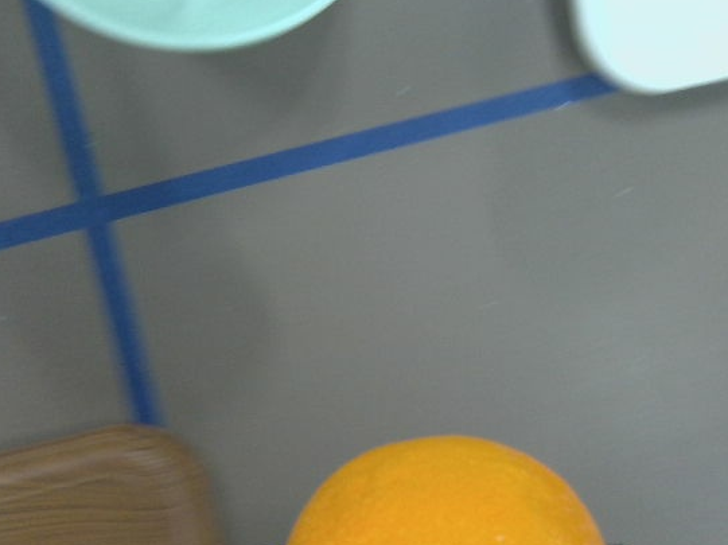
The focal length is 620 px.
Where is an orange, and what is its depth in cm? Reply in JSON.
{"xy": [448, 491], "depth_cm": 13.4}
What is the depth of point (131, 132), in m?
0.23
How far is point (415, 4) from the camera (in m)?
0.24
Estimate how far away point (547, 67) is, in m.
0.25
